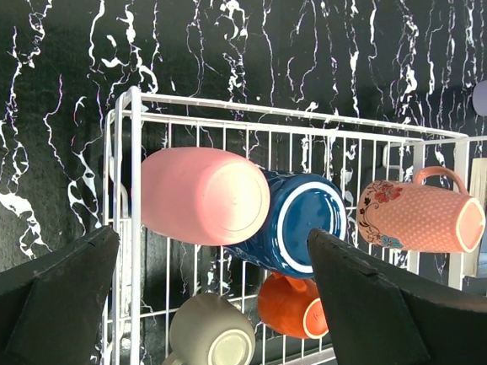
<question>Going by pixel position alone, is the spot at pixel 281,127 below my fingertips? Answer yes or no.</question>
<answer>No.</answer>
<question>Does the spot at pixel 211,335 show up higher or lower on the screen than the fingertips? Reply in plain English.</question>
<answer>The spot at pixel 211,335 is lower in the image.</answer>
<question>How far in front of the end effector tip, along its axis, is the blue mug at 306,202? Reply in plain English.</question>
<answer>The approach-axis offset between the TCP and the blue mug at 306,202 is 73 millimetres.</answer>
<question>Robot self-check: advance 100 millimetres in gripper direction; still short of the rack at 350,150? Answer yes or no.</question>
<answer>yes</answer>
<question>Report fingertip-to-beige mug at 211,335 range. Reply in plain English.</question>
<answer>The gap between the jaw tips and the beige mug at 211,335 is about 141 millimetres.</answer>
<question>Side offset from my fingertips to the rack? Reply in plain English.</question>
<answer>The sideways correction needed to align the end effector with the rack is 181 millimetres right.</answer>
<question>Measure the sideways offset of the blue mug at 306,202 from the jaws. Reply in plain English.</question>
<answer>The lateral move that lines the hand up with the blue mug at 306,202 is 68 millimetres right.</answer>
